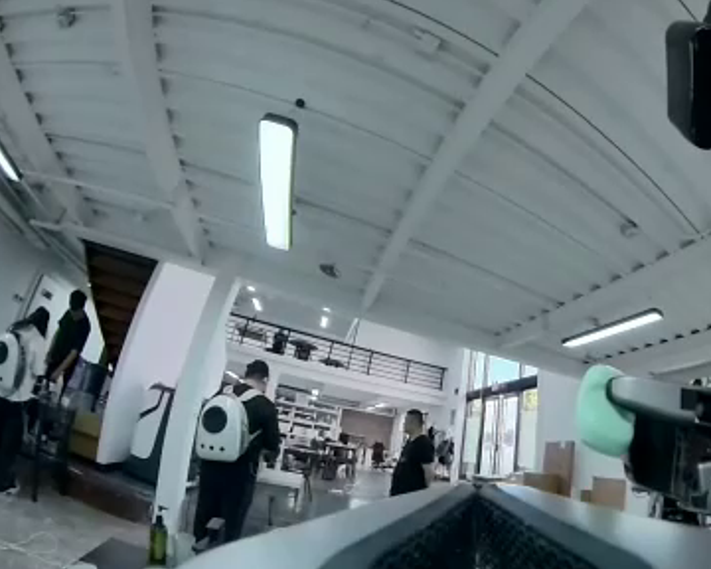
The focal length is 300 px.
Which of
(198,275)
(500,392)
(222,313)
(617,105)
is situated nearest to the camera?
(617,105)

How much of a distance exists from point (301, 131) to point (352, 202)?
2.137ft

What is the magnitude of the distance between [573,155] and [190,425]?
3.835 meters

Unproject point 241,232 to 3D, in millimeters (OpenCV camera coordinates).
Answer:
(-1146, -533, 3197)

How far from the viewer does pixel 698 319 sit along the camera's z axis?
1.950 meters

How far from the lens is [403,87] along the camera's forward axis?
1482 millimetres

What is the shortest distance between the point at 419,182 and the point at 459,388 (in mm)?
4036

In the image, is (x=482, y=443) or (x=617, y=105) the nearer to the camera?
(x=617, y=105)

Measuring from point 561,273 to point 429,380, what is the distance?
337.3 centimetres

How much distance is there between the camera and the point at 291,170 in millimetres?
1802

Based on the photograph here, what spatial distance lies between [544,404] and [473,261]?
3.252 metres

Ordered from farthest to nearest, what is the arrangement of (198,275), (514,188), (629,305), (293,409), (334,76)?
(293,409), (198,275), (629,305), (514,188), (334,76)

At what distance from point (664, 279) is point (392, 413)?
4769 mm

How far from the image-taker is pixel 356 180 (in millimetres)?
2174

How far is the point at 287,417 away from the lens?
5.189 meters

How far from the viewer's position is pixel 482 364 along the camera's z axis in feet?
16.274

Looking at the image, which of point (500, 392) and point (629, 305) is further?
point (500, 392)

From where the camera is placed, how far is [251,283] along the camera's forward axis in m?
3.544

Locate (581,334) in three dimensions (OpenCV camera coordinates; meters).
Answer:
(2.356, 0.469, 2.535)

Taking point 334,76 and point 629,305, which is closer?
point 334,76

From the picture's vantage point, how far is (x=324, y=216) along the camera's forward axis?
262.8cm

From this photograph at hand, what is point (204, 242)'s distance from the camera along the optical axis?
3427mm

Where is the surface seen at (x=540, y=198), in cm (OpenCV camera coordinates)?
(115.4, -62.1, 172.2)
